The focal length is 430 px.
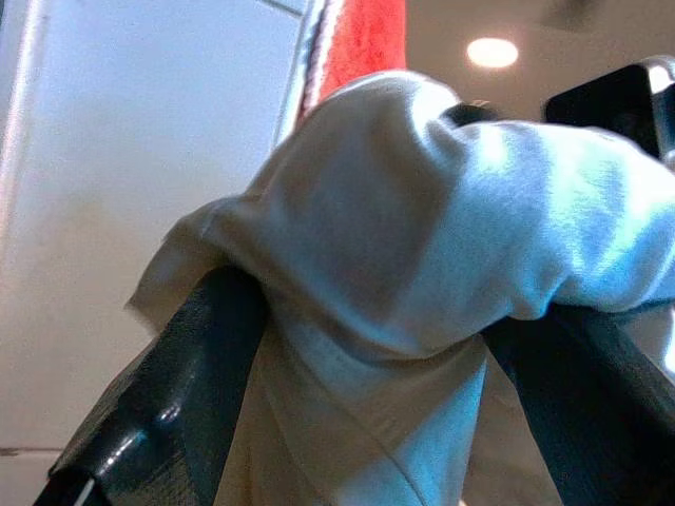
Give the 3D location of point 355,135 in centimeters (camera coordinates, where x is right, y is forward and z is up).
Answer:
(0.3, 7.4, 2.0)

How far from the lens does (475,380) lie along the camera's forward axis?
0.088 meters

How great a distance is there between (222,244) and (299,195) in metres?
0.020

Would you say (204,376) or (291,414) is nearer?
(204,376)

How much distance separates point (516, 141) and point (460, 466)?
71mm

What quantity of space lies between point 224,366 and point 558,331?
0.187ft

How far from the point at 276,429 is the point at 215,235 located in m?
0.046

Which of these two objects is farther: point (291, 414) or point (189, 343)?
point (291, 414)

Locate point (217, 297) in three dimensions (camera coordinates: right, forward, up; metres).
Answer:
(-0.023, 0.079, -0.008)

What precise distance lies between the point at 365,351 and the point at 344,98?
4.7 cm

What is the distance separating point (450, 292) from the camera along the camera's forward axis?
69mm

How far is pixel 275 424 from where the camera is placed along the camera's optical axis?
0.097 metres

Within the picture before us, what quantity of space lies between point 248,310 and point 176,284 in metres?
0.024

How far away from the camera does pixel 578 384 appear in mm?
69

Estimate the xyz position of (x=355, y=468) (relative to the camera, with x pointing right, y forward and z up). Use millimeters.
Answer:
(3, 92, -46)

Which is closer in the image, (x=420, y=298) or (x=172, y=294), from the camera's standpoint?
(x=420, y=298)

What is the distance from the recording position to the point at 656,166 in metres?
0.077

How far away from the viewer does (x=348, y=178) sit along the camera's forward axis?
0.074 metres

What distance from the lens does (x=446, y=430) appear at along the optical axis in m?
0.092

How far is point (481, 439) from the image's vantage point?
10.4cm

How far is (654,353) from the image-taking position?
77 millimetres
